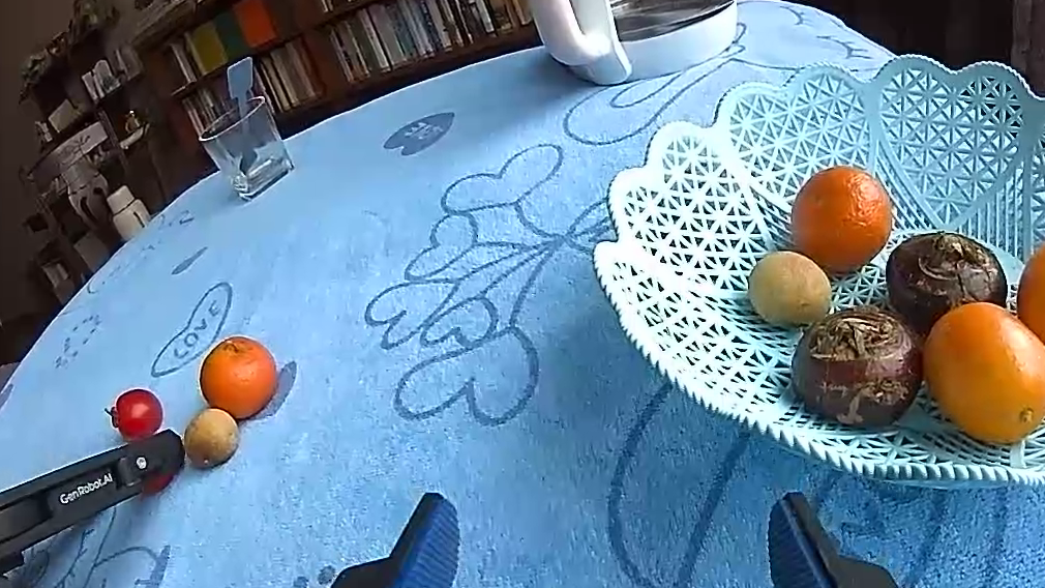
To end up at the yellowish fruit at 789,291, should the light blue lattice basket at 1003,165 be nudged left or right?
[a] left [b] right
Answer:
a
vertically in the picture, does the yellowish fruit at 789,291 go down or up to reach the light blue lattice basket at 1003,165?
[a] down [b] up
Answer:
b
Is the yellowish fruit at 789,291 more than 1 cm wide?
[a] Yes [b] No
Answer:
a
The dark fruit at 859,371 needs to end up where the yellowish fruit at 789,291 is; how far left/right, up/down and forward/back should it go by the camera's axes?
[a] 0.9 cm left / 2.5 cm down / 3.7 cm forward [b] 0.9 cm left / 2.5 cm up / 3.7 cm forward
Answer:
b
